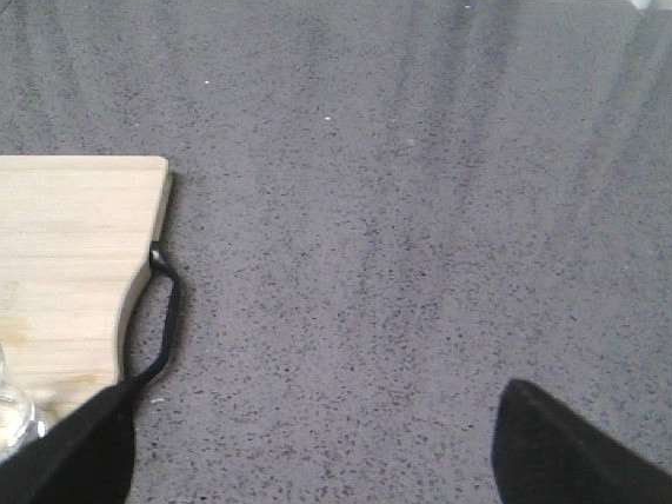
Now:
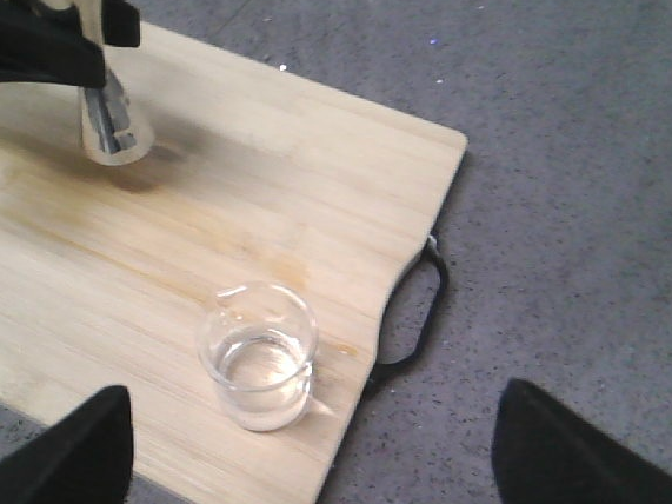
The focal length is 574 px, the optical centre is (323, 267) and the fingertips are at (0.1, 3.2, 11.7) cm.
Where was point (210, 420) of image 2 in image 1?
out of view
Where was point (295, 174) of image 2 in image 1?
out of view
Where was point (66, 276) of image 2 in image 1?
out of view
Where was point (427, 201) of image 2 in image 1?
[141, 221]
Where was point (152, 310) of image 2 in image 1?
out of view
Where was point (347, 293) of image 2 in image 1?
[75, 328]
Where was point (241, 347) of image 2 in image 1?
out of view
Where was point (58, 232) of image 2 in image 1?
out of view
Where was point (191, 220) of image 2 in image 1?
out of view
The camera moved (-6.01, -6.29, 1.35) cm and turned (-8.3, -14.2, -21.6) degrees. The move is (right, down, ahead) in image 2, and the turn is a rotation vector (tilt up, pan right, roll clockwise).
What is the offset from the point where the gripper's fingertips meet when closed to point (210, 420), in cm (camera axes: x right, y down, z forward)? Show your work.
In image 1: out of view, so can't triangulate
Estimated depth: about 26.8 cm
Right of the camera = (x - centre x) * depth / focal length = (210 - 323) * 26.8 / 574 = -5.3 cm
Down from the camera = (y - centre y) * depth / focal length = (420 - 267) * 26.8 / 574 = 7.1 cm
Offset = (right, down, depth) - fingertips = (-5.3, 7.1, 26.8) - (0.1, 3.2, 11.7) = (-5.4, 3.9, 15.1) cm
Between the fingers? no
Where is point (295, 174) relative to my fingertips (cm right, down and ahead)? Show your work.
In image 1: out of view, so can't triangulate
Estimated depth: about 35.6 cm
Right of the camera = (x - centre x) * depth / focal length = (295 - 323) * 35.6 / 574 = -1.7 cm
Down from the camera = (y - centre y) * depth / focal length = (174 - 267) * 35.6 / 574 = -5.8 cm
Offset = (right, down, depth) - fingertips = (-1.7, -5.8, 35.6) - (0.1, 3.2, 11.7) = (-1.8, -9.0, 23.9) cm
Between the fingers? no
